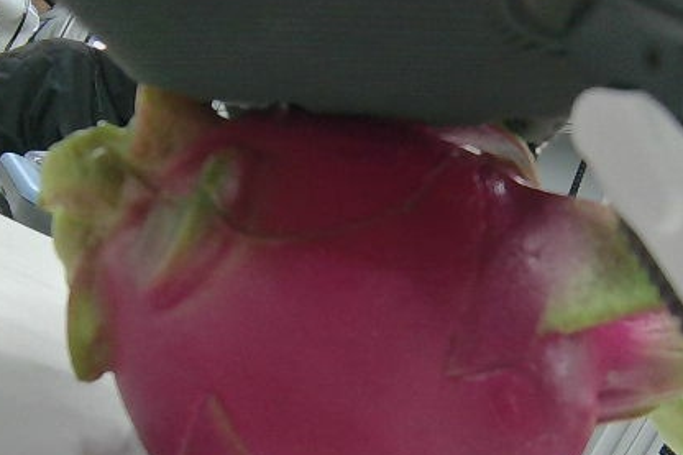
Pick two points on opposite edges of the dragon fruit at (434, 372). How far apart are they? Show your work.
Actual span ≈ 13.4 cm
Edges: (68, 332), (682, 400)
Span in pixels = √((682 - 68)² + (400 - 332)²) = 618 px
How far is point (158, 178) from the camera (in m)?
0.140
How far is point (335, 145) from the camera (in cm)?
12.9
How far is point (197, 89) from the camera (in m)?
0.109
